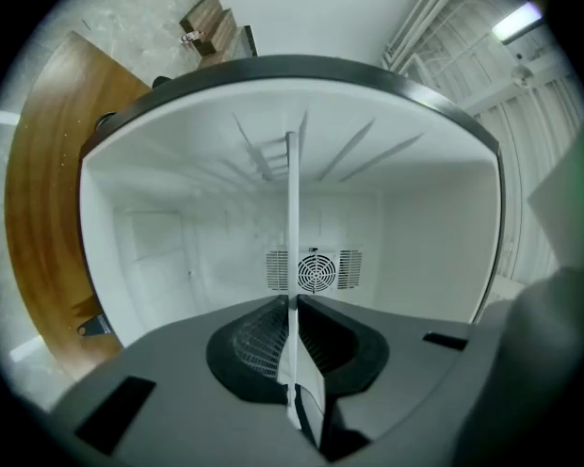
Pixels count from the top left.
Q: Can you tell how far the spot at pixel (230,205) is from the camera? (Unit: cm) A rough figure will do.
A: 26 centimetres
Q: Checking: how far is the spot at pixel (413,209) from my camera right now? (Unit: cm) A rough figure will do.
A: 17 centimetres
Q: please estimate depth for the spot at pixel (272,215)
(Unit: cm) A rough figure will do.
A: 26 centimetres
Q: Quick one: the spot at pixel (419,236) or the spot at pixel (387,291), which is farther out from the camera?
A: the spot at pixel (387,291)
Q: Please tell me the depth of the spot at pixel (219,295) as seen from the camera. (Unit: cm) A rough figure will do.
A: 29 centimetres
Q: How far off is the spot at pixel (387,291) from the spot at pixel (219,295)? (Unit: cm) A rough figure will do.
A: 35 centimetres
Q: What's the distance to the spot at pixel (339,276) from the camera position? (Unit: cm) A rough figure will do.
A: 28 centimetres
Q: Q: distance between the spot at pixel (230,205) and the spot at pixel (413,209)? (Unit: cm) A rough figure will do.
A: 31 centimetres
